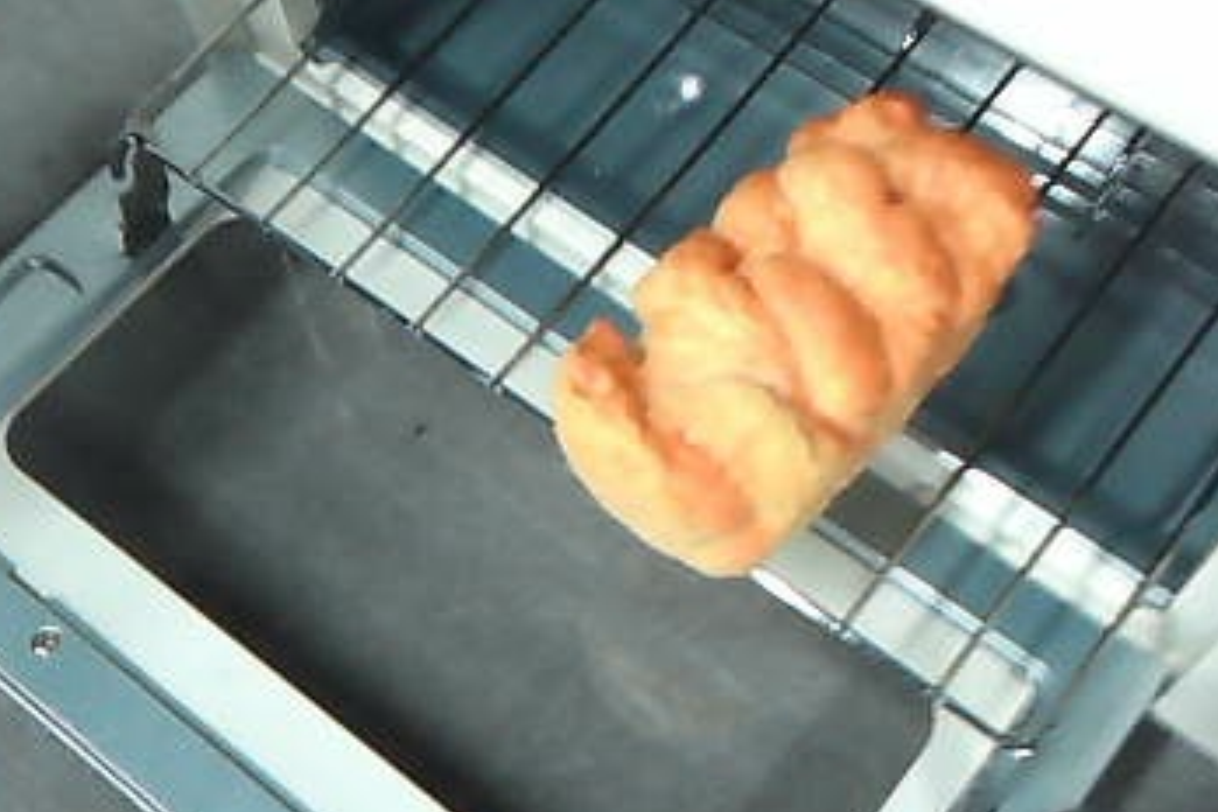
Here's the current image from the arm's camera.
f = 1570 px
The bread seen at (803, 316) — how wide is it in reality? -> Roughly 5.5 centimetres.
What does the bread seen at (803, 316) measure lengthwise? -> That's around 10.3 centimetres.
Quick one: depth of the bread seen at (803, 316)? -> Approximately 29.9 centimetres.
